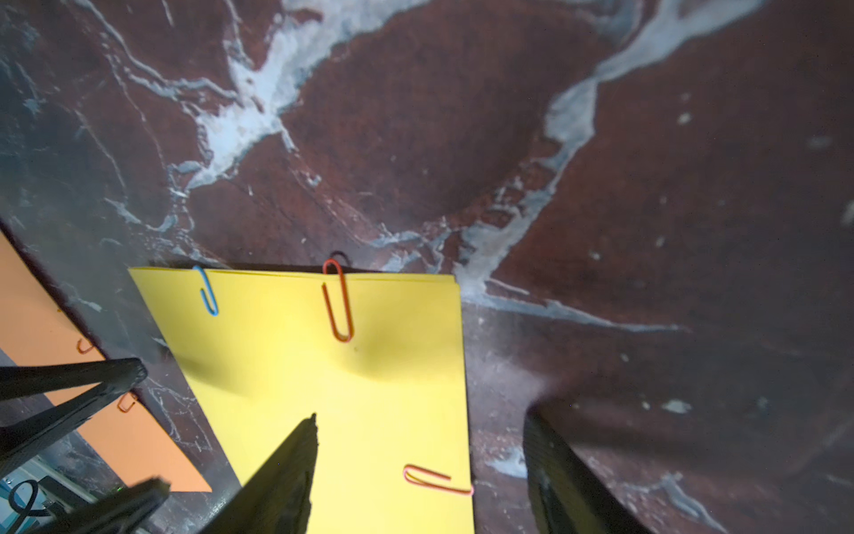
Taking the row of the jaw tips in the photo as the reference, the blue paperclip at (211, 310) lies above it.
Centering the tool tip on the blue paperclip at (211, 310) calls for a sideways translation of 9.1 centimetres to the left.
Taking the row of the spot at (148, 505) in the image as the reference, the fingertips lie above it.
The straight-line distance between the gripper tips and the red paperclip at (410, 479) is 4.8 centimetres.
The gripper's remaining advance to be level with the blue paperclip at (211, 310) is 4.4 centimetres.
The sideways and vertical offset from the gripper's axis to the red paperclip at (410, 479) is 0.4 centimetres to the left and 4.6 centimetres down.
